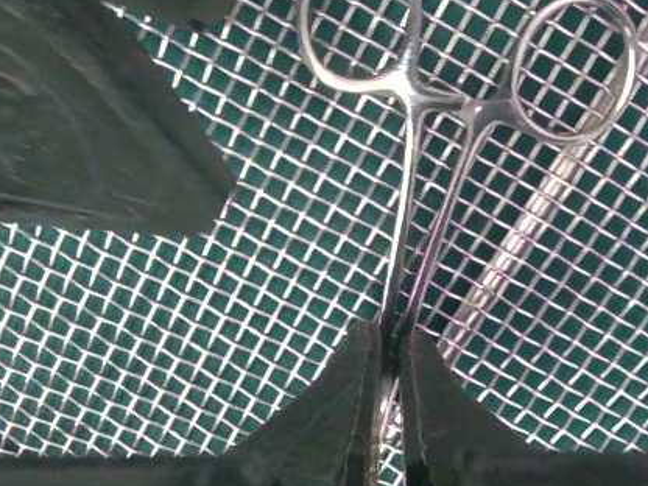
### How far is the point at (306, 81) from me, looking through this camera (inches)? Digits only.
6.4

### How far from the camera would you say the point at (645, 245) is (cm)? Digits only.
15.7

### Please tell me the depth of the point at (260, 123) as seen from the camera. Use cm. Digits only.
16.9

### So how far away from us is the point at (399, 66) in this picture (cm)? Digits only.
15.5

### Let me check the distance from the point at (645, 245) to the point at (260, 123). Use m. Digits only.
0.099

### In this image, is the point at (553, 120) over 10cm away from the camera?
Yes

